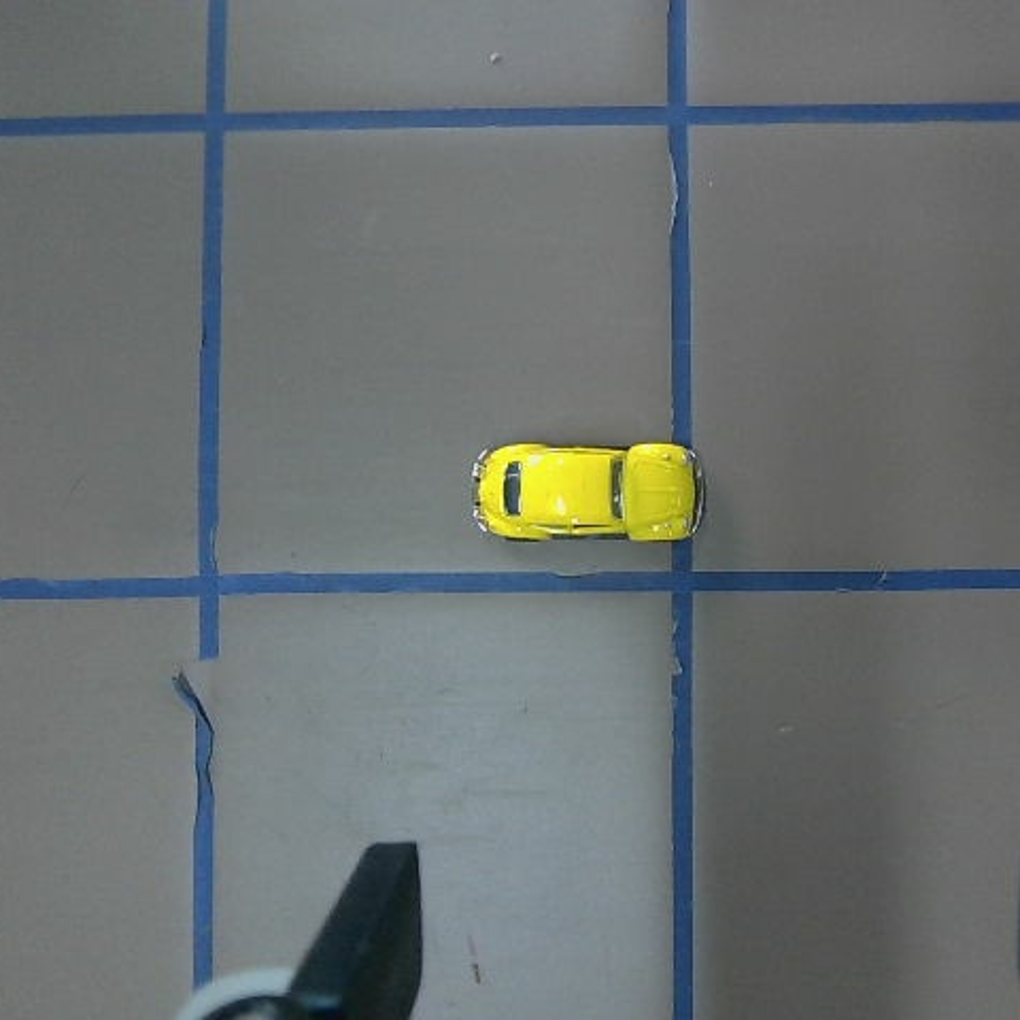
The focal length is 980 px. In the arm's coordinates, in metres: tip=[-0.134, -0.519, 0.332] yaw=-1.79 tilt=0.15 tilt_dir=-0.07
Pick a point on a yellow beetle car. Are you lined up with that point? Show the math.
Yellow beetle car: at (534, 489)
Spot straight below the gripper: (678, 658)
Gap right in the picture: about -0.068 m
Gap up in the picture: about 0.083 m
Picture right, in the arm's axes = (cos(yaw), sin(yaw)) = (cos(-1.79), sin(-1.79)) = (-0.217, -0.976)
Picture up, in the arm's axes = (-sin(yaw), cos(yaw)) = (0.976, -0.217)
Move = gap right * picture right + gap up * picture up = -0.068 * (-0.217, -0.976) + 0.083 * (0.976, -0.217) = (0.096, 0.048) m
New position = tip + move = (-0.134, -0.519) + (0.096, 0.048) = (-0.038, -0.471) m
Distance to move = sqrt(0.096^2 + 0.048^2) = 0.107 m
Lined up (within 0.02 m)? 0.107 >= 0.02, so no
